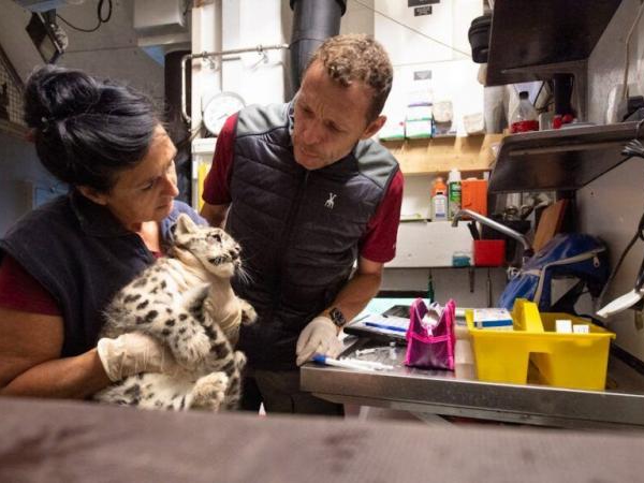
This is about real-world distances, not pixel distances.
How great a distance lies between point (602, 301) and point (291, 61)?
79.6 inches

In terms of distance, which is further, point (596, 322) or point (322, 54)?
point (596, 322)

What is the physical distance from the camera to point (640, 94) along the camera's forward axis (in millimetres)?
1128

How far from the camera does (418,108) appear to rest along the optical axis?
8.59 ft

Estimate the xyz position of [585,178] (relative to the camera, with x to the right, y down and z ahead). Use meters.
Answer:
(0.93, -0.22, 1.66)

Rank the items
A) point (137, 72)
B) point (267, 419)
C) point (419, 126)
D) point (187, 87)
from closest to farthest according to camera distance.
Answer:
1. point (267, 419)
2. point (419, 126)
3. point (187, 87)
4. point (137, 72)

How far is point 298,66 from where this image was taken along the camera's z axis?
2.60 metres

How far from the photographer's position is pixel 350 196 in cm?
128

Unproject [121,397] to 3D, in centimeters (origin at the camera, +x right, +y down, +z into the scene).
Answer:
(-37, 29, 85)

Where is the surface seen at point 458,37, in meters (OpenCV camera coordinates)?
(0.79, -1.19, 2.72)

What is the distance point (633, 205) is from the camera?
125 cm

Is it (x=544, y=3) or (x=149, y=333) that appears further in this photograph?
(x=544, y=3)

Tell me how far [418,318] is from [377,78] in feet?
1.96

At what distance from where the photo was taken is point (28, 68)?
3.07 m

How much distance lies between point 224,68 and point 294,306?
6.70ft

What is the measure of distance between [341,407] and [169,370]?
78 cm

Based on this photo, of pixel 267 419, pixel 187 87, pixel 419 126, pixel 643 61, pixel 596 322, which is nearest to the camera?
pixel 267 419

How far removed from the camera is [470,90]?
8.78 ft

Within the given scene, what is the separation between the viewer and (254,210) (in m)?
1.32

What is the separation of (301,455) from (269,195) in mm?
1115

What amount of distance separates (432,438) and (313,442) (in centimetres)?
6

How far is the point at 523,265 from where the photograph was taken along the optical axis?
6.08ft

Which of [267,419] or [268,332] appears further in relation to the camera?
[268,332]
